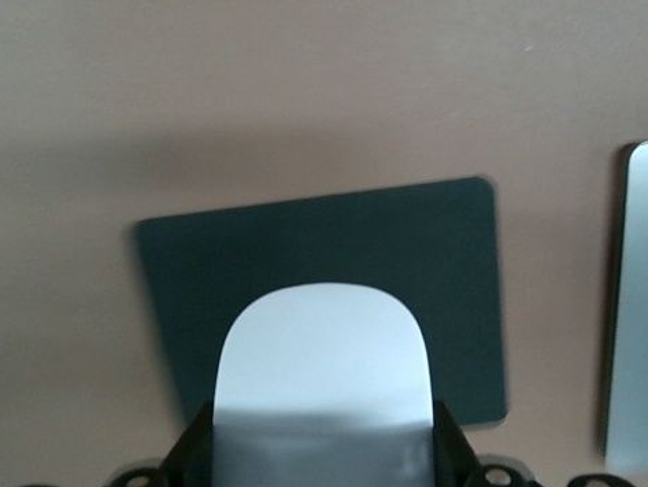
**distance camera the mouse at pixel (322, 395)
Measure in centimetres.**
13.9 centimeters.

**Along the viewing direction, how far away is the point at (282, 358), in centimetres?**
14.3 centimeters.

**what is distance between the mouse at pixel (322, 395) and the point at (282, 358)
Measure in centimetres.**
1.4 centimeters.

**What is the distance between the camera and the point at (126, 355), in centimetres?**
33.0 centimeters.

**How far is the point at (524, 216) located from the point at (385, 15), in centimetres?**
13.3 centimeters.

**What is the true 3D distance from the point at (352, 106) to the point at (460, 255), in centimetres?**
10.5 centimeters.

